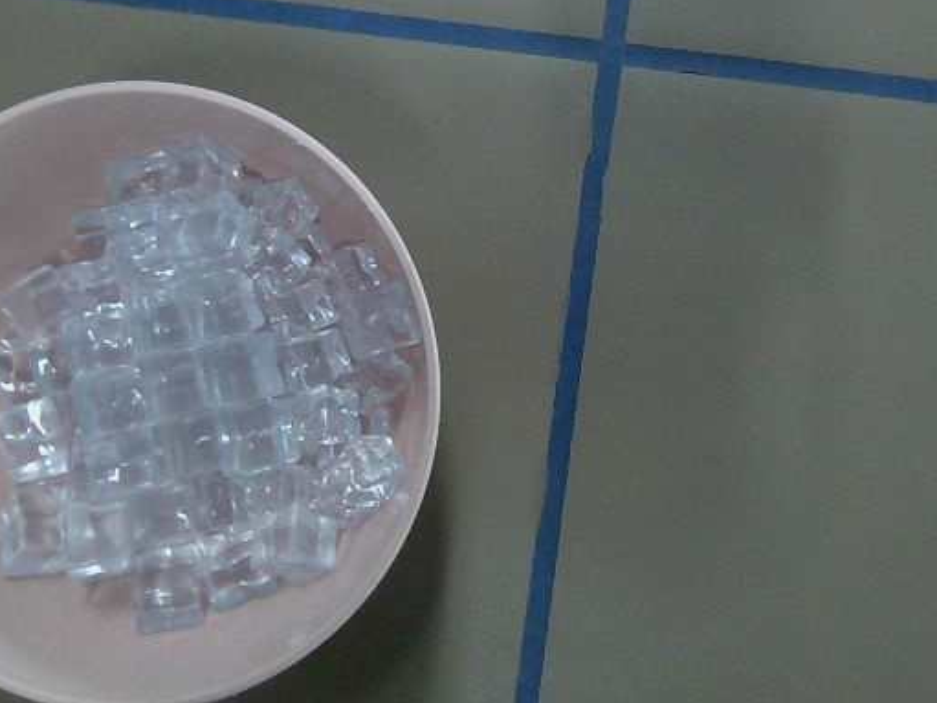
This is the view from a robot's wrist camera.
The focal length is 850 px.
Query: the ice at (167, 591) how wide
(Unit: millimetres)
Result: 23 mm
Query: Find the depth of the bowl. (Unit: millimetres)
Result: 293 mm
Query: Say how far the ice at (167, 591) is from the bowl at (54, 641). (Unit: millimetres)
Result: 38 mm
